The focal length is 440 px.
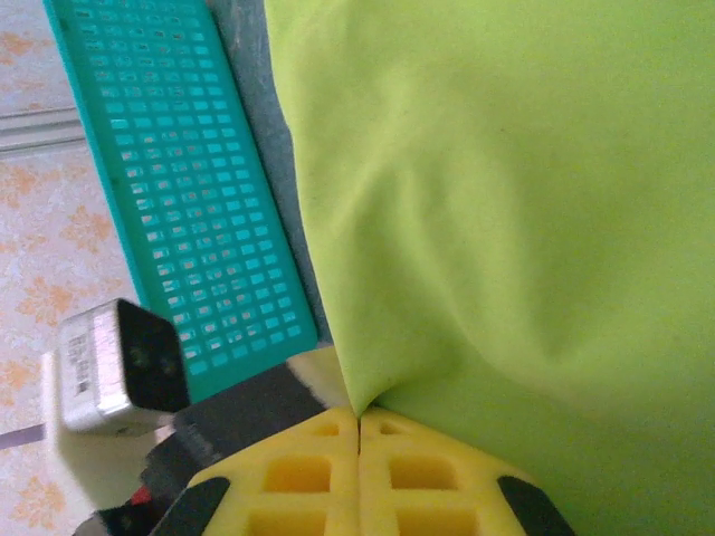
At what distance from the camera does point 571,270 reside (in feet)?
0.26

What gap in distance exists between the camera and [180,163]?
0.917 feet

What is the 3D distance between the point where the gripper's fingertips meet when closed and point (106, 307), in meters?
0.11

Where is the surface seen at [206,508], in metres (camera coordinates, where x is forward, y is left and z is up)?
(0.056, 0.020, -0.032)

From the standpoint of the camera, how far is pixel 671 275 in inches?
2.76

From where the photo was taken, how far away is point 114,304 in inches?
6.09

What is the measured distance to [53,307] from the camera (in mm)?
500

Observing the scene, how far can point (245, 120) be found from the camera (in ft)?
1.04

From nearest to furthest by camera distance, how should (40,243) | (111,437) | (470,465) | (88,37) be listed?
(470,465)
(111,437)
(88,37)
(40,243)

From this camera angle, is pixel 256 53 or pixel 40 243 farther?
pixel 40 243

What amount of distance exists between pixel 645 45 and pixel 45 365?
0.19 m

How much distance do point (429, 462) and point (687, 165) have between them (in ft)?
0.21

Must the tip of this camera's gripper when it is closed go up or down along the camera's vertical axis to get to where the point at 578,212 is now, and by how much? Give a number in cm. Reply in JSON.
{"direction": "up", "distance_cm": 4.5}

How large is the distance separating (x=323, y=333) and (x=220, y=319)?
0.07 meters

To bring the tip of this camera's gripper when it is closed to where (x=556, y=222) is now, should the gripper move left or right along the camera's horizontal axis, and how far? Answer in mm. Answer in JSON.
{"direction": "right", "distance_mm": 36}

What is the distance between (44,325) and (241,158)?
0.37m

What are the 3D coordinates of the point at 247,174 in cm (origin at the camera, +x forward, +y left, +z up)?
(30.7, 8.1, 6.3)

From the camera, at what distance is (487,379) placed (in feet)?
0.29

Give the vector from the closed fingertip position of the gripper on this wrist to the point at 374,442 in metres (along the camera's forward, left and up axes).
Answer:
(-0.020, -0.002, 0.005)

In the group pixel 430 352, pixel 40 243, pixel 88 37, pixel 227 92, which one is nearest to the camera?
pixel 430 352

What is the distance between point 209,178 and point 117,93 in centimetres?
7.2

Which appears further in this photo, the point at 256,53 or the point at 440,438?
the point at 256,53

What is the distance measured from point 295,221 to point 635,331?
0.25m

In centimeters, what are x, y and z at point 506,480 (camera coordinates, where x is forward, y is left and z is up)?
(6.2, -2.1, -3.1)

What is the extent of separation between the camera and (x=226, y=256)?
0.28 metres

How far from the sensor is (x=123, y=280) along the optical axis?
1.742ft

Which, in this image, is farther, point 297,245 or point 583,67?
point 297,245
